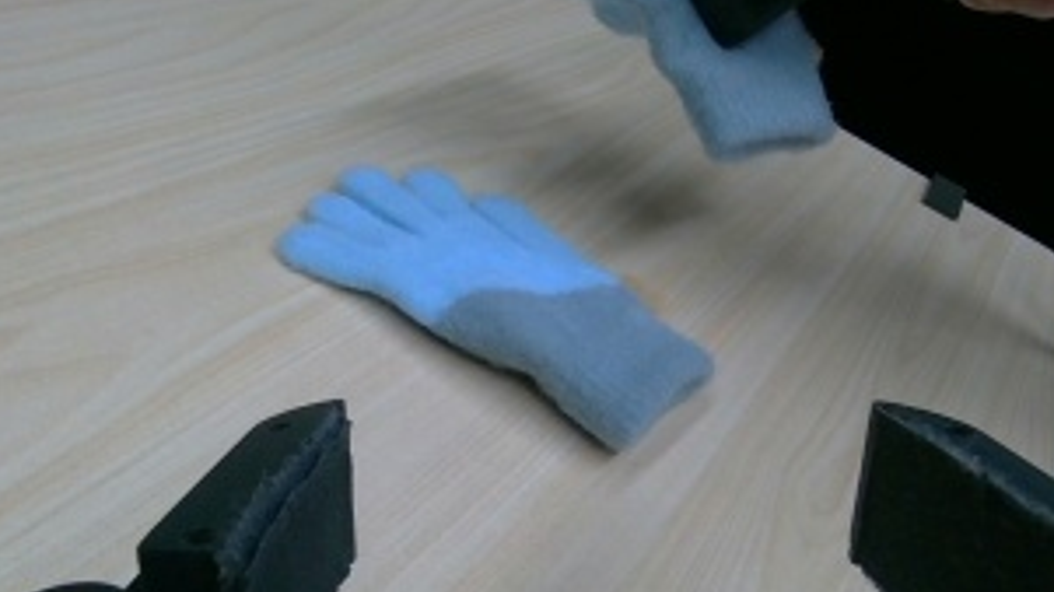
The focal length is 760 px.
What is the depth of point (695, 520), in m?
0.208
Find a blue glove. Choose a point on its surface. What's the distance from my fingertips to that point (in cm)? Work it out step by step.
Where the fingertips would meet: at (608, 446), depth ≈ 11.2 cm
Blue glove: at (453, 253), depth ≈ 23.9 cm
Forward = object depth - fingertip depth = 23.9 - 11.2 = 12.7 cm
Right of the fingertips ≈ -3.7 cm
Down from the fingertips ≈ -5.3 cm
Straight-line distance = √(forward² + right² + down²) = √(12.7² + (-3.7)² + (-5.3)²) = 14.3 cm
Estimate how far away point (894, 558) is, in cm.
9.2
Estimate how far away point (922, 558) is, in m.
0.087
